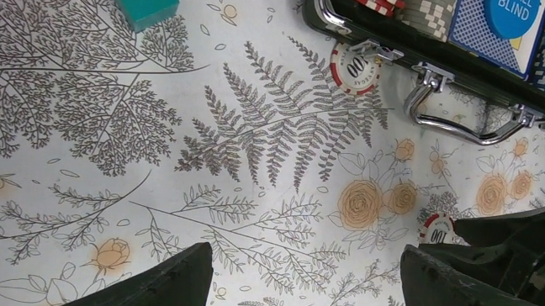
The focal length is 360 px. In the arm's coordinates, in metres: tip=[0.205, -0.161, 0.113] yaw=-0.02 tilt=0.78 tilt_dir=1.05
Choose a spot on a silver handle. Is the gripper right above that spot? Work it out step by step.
Silver handle: at (434, 76)
Going straight down, the gripper lands at: (237, 202)
Offset right in the image: about 0.129 m
Offset up in the image: about 0.085 m
Image right, in the arm's axes = (cos(yaw), sin(yaw)) = (cos(-0.02), sin(-0.02)) = (1.000, -0.020)
Image up, in the arm's axes = (-sin(yaw), cos(yaw)) = (0.020, 1.000)
Move = offset right * image right + offset up * image up = 0.129 * (1.000, -0.020) + 0.085 * (0.020, 1.000) = (0.131, 0.082) m
Goal = tip + move = (0.205, -0.161) + (0.131, 0.082) = (0.336, -0.079) m
Length of the move = sqrt(0.131^2 + 0.082^2) = 0.155 m
Lined up (within 0.02 m)? 0.155 >= 0.02, so no
